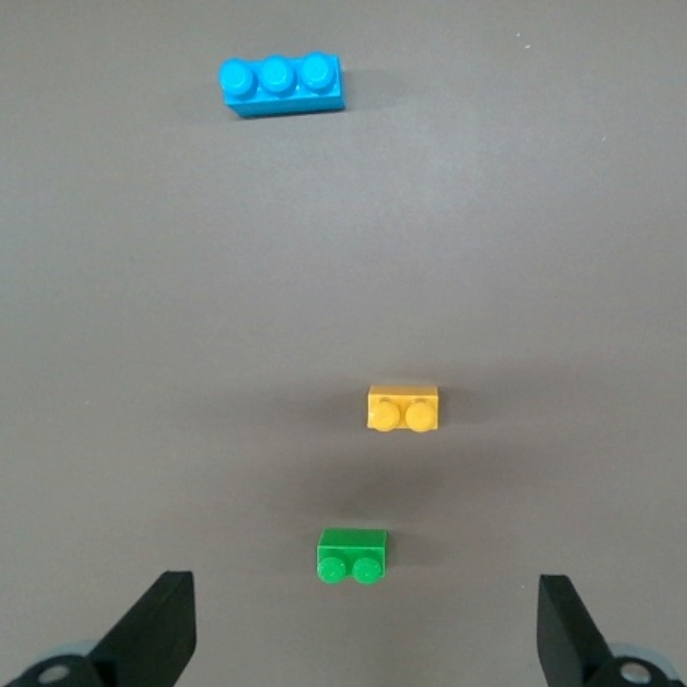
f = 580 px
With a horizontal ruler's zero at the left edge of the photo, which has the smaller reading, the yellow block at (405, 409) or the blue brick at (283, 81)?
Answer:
The blue brick
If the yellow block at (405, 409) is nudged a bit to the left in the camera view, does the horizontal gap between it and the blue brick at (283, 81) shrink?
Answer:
Yes
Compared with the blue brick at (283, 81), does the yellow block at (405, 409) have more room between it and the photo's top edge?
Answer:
Yes
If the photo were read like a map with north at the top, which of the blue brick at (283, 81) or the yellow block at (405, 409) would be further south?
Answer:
The yellow block
